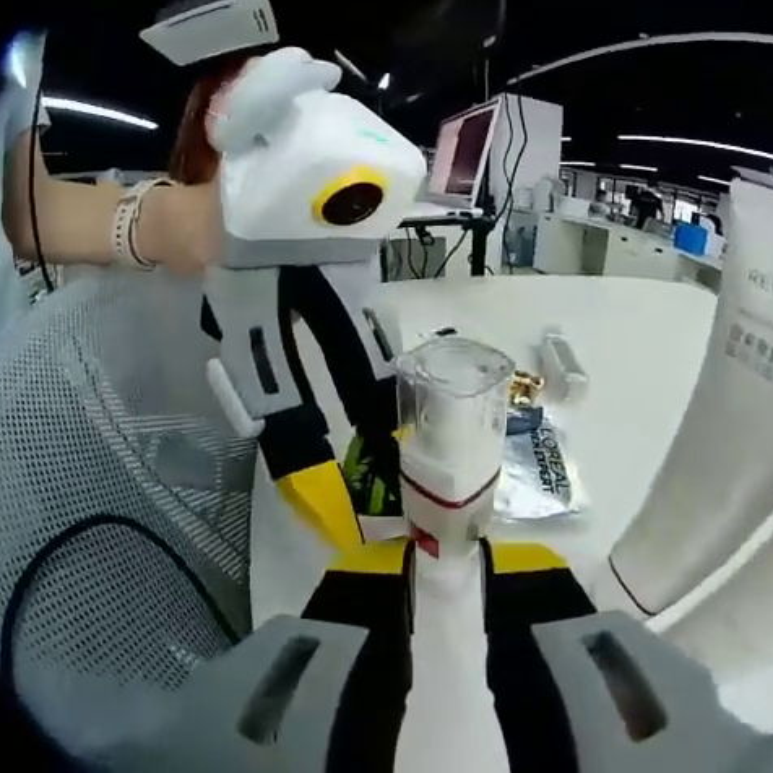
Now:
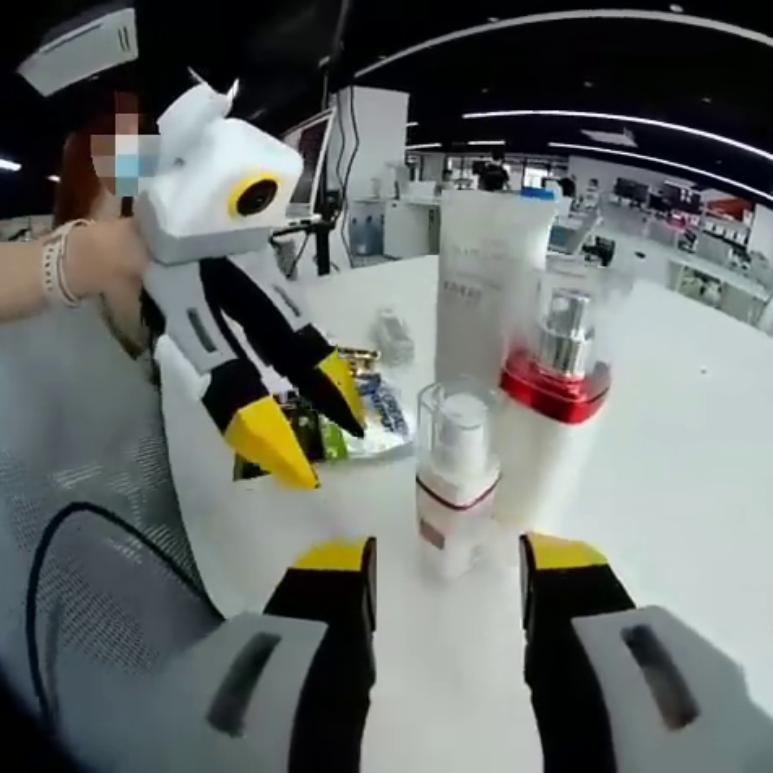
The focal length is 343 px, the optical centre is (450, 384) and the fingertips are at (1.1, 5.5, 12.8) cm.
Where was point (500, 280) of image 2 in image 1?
out of view
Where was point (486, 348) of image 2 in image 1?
out of view
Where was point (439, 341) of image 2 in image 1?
[693, 410]
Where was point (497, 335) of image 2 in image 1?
out of view
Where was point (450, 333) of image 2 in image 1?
[724, 407]
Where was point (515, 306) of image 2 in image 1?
out of view
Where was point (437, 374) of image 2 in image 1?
[673, 454]
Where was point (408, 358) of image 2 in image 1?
[580, 396]
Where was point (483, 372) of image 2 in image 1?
[761, 476]
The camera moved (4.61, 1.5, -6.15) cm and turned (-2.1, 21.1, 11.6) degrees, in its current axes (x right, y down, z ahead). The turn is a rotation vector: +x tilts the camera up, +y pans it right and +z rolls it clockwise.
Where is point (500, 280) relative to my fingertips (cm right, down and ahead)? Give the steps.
In image 1: out of view, so can't triangulate
Depth by eye ≈ 13.3 cm
Right of the camera ≈ 2.0 cm
Down from the camera ≈ -4.2 cm
From the fingertips = (right, down, depth) − fingertips = (2.0, -4.2, 13.3) − (1.1, 5.5, 12.8) = (0.9, -9.7, 0.5) cm
Between the fingers? no
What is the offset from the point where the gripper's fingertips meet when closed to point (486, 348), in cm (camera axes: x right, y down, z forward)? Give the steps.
In image 1: out of view, so can't triangulate
Depth by eye ≈ 14.8 cm
Right of the camera = (x − centre x) × depth ÷ focal length = (486 − 450) × 14.8 ÷ 343 = 1.6 cm
Down from the camera = (y − centre y) × depth ÷ focal length = (348 − 384) × 14.8 ÷ 343 = -1.6 cm
From the fingertips = (right, down, depth) − fingertips = (1.6, -1.6, 14.8) − (1.1, 5.5, 12.8) = (0.5, -7.1, 2.0) cm
Between the fingers? no
